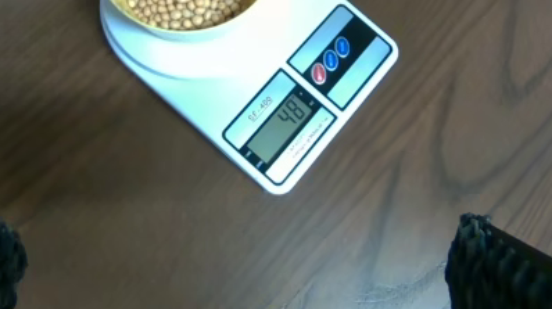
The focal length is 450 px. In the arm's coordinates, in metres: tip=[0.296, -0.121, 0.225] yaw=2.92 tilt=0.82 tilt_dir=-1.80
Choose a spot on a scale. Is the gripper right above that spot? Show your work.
Scale: at (268, 86)
Spot straight below the gripper: (237, 256)
Error right in the picture ≈ 0.021 m
Error up in the picture ≈ 0.116 m
Picture right, in the arm's axes = (cos(yaw), sin(yaw)) = (cos(2.92), sin(2.92)) = (-0.976, 0.220)
Picture up, in the arm's axes = (-sin(yaw), cos(yaw)) = (-0.220, -0.976)
Move = error right × picture right + error up × picture up = 0.021 × (-0.976, 0.220) + 0.116 × (-0.220, -0.976) = (-0.046, -0.109) m
New position = tip + move = (0.296, -0.121) + (-0.046, -0.109) = (0.250, -0.230) m
Length of the move = √((-0.046)² + (-0.109)²) = 0.118 m
Lined up (within 0.02 m)? 0.118 ≥ 0.02, so no
